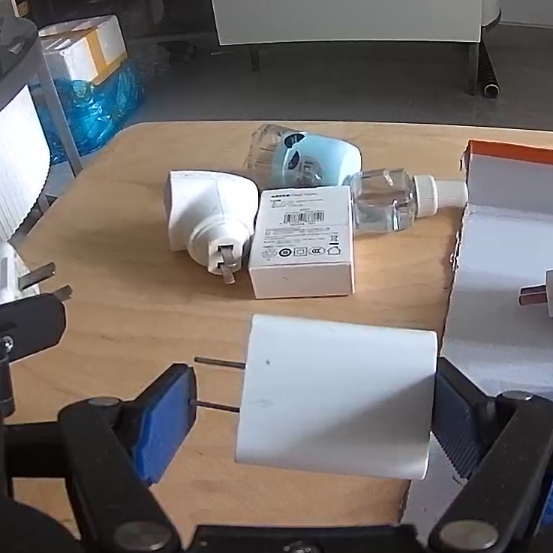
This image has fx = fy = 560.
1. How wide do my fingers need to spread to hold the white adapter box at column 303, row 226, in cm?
5.6 centimeters
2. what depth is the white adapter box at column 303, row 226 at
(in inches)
12.7 inches
